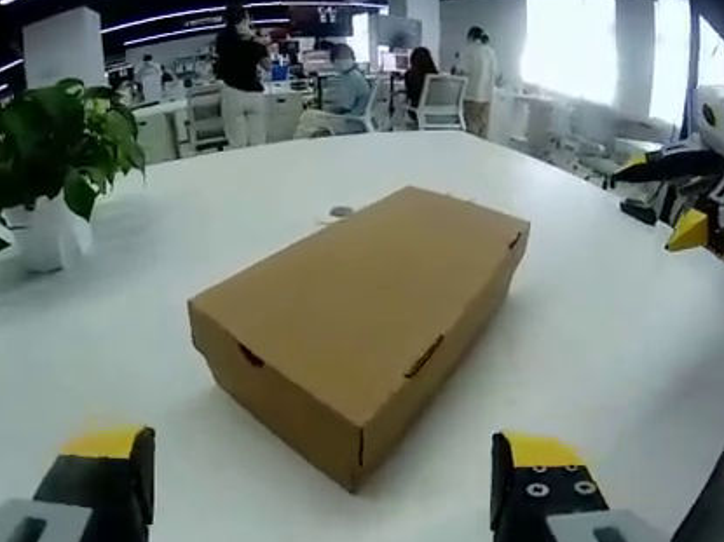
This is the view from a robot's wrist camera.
Operator: Compute the norm of the vector from the potted green plant located at (44, 168) to the surface at (187, 426). Answer in a sentence.
Robot: I'd say 38.7 centimetres.
Operator: Looking at this photo, what's the depth of the potted green plant located at (44, 168)? Tell me briefly.
Robot: Approximately 33.2 centimetres.
Operator: Is the brown cardboard shoe box located at (360, 314) farther from the camera than the surface at (117, 236), or is it the other way around? Answer in a sentence.
Robot: The surface at (117, 236) is further away.
Operator: Range to the surface at (597, 349)? Answer in a sentence.
Robot: I'd estimate 32.6 centimetres.
Operator: Is it the surface at (367, 340) or the surface at (506, 232) that's closer to the camera? Answer in a sentence.
Robot: The surface at (367, 340) is nearer.
Operator: How far is the brown cardboard shoe box located at (360, 314) from the surface at (508, 53)? Tell me briefly.
Robot: Looks like 547.7 centimetres.
